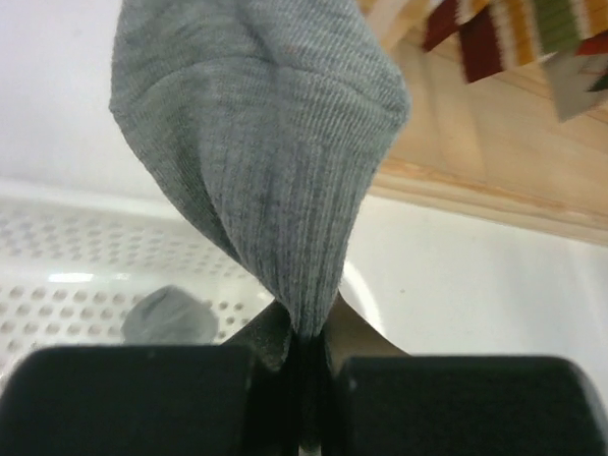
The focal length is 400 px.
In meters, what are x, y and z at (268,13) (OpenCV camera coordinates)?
(-0.008, -0.045, 0.084)

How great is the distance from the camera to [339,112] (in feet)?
0.270

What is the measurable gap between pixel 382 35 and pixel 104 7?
24.4cm

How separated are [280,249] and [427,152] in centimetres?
39.1

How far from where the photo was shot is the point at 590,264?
0.504m

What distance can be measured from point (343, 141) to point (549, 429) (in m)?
0.064

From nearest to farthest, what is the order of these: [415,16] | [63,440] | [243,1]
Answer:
[63,440] → [243,1] → [415,16]

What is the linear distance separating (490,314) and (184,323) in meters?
0.313

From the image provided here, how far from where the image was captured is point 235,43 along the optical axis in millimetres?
90

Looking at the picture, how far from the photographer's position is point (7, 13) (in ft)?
1.035

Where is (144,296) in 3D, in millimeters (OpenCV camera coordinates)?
(-112, 48, 282)

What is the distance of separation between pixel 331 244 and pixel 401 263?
0.314 metres

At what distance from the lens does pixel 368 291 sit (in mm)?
260

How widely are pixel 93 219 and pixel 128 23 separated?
148mm

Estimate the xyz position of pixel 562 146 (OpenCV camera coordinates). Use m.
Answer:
(0.371, -0.118, 0.558)

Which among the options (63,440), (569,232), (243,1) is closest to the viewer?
(63,440)

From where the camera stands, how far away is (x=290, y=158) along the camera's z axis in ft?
0.283

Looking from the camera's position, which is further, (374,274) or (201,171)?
(374,274)

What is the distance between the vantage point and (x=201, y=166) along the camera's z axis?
0.098m

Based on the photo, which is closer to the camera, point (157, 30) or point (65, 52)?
point (157, 30)

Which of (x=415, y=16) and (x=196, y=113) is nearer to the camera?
(x=196, y=113)

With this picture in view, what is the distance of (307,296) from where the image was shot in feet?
0.291

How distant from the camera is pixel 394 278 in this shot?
378 millimetres
